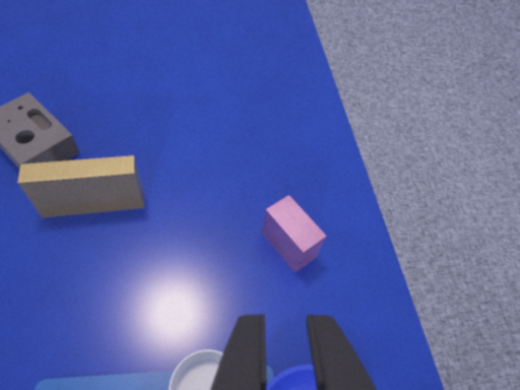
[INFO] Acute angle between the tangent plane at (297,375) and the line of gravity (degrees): 27°
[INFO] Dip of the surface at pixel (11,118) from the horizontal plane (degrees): 1°
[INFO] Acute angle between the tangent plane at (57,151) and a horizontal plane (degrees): 90°
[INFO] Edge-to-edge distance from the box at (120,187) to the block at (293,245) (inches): 6 inches
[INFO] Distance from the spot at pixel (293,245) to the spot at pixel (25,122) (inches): 16 inches
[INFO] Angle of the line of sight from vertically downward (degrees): 33°
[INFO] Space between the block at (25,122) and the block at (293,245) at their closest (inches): 11 inches
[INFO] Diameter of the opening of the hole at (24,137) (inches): 1 inch
